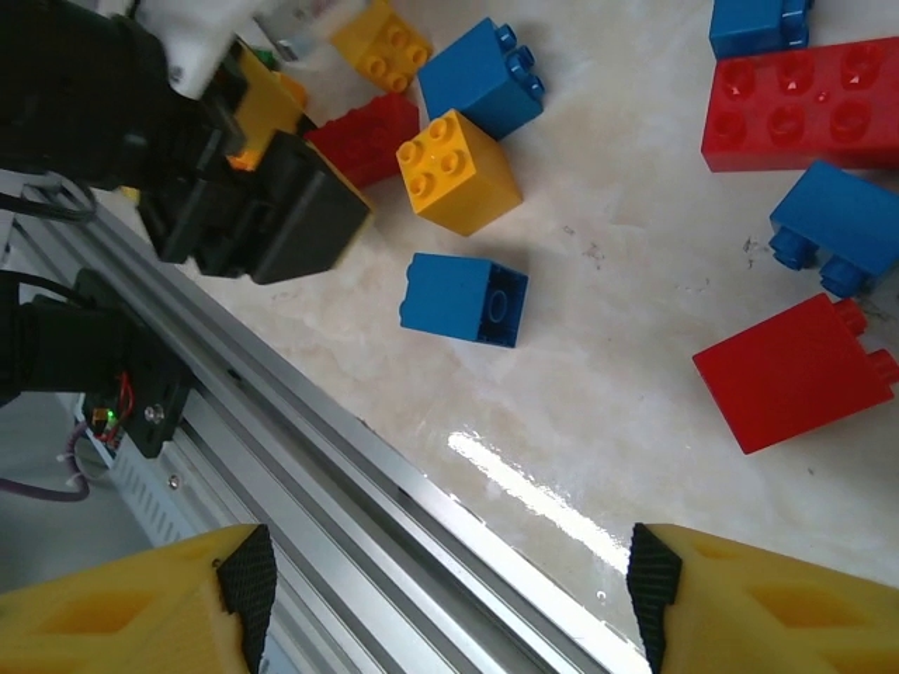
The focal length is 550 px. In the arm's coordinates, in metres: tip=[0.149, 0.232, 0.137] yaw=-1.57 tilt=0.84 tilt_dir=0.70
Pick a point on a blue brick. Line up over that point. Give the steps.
Blue brick: at (747, 27)
Spot straight below the gripper: (660, 486)
Offset right in the image ≈ 0.044 m
Offset up in the image ≈ 0.140 m
Image right, in the arm's axes = (cos(yaw), sin(yaw)) = (cos(-1.57), sin(-1.57)) = (0.001, -1.000)
Image up, in the arm's axes = (-sin(yaw), cos(yaw)) = (1.000, 0.001)
Move = offset right × image right + offset up × image up = 0.044 × (0.001, -1.000) + 0.140 × (1.000, 0.001) = (0.140, -0.044) m
Goal = tip + move = (0.149, 0.232) + (0.140, -0.044) = (0.289, 0.188) m
Distance to move = √(0.140² + (-0.044)²) = 0.147 m
Lined up to begin with (within 0.02 m)? 0.147 ≥ 0.02, so no
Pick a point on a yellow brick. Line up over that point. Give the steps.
Yellow brick: at (457, 174)
Spot straight below the gripper: (660, 486)
Offset right in the image ≈ -0.058 m
Offset up in the image ≈ 0.118 m
Image right, in the arm's axes = (cos(yaw), sin(yaw)) = (cos(-1.57), sin(-1.57)) = (0.001, -1.000)
Image up, in the arm's axes = (-sin(yaw), cos(yaw)) = (1.000, 0.001)
Move = offset right × image right + offset up × image up = -0.058 × (0.001, -1.000) + 0.118 × (1.000, 0.001) = (0.118, 0.058) m
Goal = tip + move = (0.149, 0.232) + (0.118, 0.058) = (0.267, 0.290) m
Distance to move = √(0.118² + 0.058²) = 0.131 m
Lined up to begin with (within 0.02 m)? 0.131 ≥ 0.02, so no
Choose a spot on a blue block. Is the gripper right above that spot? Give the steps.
Blue block: at (464, 298)
Spot straight below the gripper: (660, 486)
Offset right in the image ≈ -0.060 m
Offset up in the image ≈ 0.070 m
Image right, in the arm's axes = (cos(yaw), sin(yaw)) = (cos(-1.57), sin(-1.57)) = (0.001, -1.000)
Image up, in the arm's axes = (-sin(yaw), cos(yaw)) = (1.000, 0.001)
Move = offset right × image right + offset up × image up = -0.060 × (0.001, -1.000) + 0.070 × (1.000, 0.001) = (0.070, 0.060) m
Goal = tip + move = (0.149, 0.232) + (0.070, 0.060) = (0.219, 0.292) m
Distance to move = √(0.070² + 0.060²) = 0.092 m
Lined up (within 0.02 m)? 0.092 ≥ 0.02, so no
